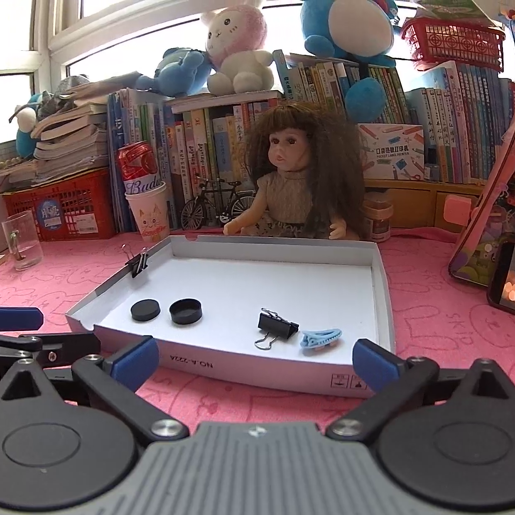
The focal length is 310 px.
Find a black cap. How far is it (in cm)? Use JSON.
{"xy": [187, 312], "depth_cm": 31.4}
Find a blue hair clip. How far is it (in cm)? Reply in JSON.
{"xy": [314, 340], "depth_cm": 25.6}
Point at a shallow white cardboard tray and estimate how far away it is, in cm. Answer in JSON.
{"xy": [318, 283], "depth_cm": 36.3}
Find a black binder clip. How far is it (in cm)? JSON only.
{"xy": [270, 323], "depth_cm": 28.3}
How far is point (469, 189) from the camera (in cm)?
44.2
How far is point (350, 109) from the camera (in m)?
0.466
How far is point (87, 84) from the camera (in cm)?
50.4
